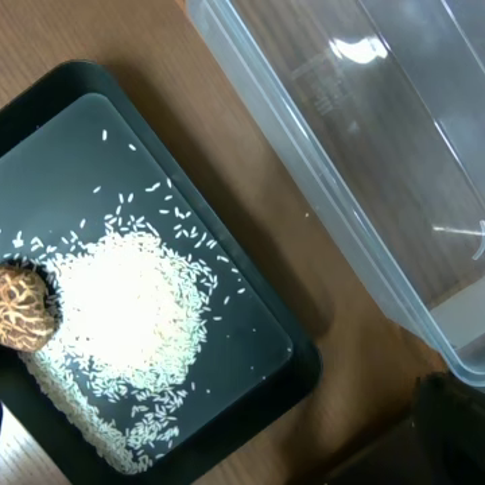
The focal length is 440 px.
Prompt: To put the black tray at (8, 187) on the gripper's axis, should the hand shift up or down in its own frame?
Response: down

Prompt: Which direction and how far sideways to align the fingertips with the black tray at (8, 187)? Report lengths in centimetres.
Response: 14.3 to the left

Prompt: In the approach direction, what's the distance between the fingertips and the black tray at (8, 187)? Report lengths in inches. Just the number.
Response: 8.9

